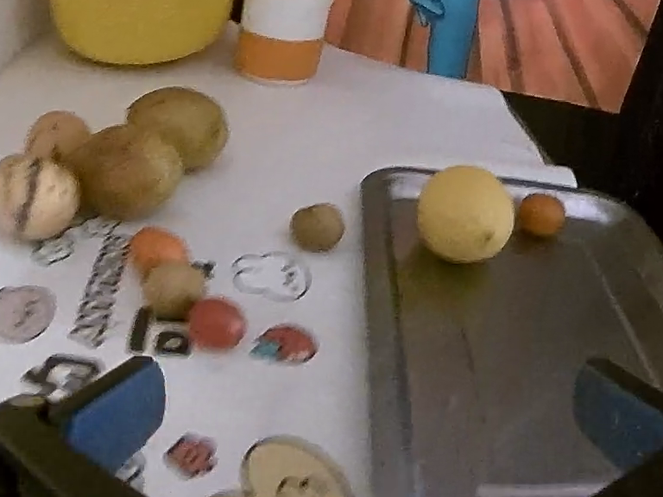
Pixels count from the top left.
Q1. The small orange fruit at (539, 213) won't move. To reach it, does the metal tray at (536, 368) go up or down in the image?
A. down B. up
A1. B.

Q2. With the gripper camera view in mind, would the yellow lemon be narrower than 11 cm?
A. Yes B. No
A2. A.

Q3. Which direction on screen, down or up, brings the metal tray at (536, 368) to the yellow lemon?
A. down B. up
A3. B.

